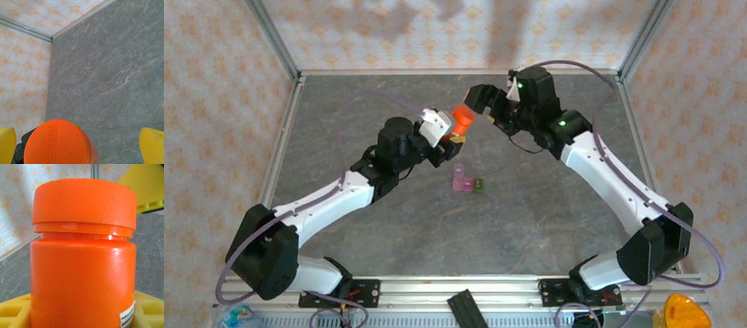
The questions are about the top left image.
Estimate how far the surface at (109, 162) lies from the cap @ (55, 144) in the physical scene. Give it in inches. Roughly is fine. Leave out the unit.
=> 14
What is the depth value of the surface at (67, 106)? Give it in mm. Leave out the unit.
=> 580
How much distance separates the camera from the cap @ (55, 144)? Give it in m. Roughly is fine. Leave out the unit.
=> 0.11
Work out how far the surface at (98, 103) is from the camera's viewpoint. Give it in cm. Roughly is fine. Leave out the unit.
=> 46
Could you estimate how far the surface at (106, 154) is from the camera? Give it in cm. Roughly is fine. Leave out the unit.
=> 41
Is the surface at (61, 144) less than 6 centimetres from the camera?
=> nope
